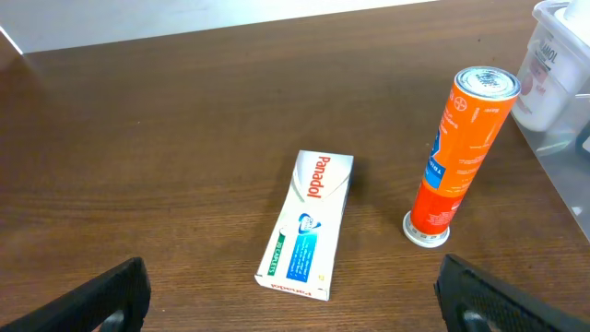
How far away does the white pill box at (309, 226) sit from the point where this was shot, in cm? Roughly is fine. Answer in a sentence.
The estimated depth of the white pill box at (309, 226) from the camera is 22 centimeters.
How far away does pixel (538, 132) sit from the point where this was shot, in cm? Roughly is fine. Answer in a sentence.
The estimated depth of pixel (538, 132) from the camera is 29 centimeters.
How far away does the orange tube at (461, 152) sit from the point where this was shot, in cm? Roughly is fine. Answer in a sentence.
The estimated depth of the orange tube at (461, 152) from the camera is 16 centimeters.
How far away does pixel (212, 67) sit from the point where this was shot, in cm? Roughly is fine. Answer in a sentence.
The estimated depth of pixel (212, 67) from the camera is 47 centimeters.
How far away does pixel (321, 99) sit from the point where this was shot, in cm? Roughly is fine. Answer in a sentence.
The estimated depth of pixel (321, 99) from the camera is 38 centimeters.
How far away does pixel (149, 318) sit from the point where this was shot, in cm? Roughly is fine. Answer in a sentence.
The estimated depth of pixel (149, 318) from the camera is 22 centimeters.
